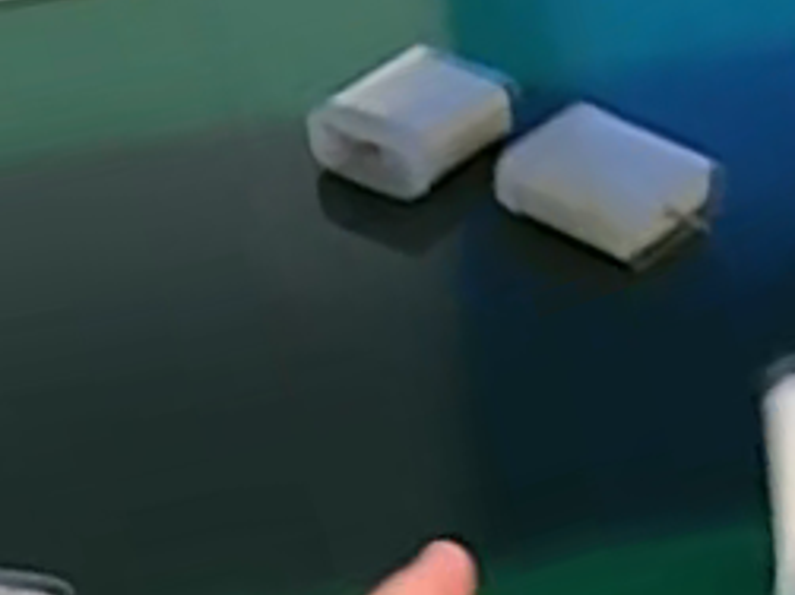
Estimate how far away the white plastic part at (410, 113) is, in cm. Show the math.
Endpoints: (335, 176), (485, 67)
True size ≈ 5.6 cm
Size in pixels = √((485 - 335)² + (176 - 67)²) = 185 px
Focal length ≈ 1810 px
Distance from the camera = focal length · true size / size in pixels = 1810 · 5.6 / 185 = 54.8 cm
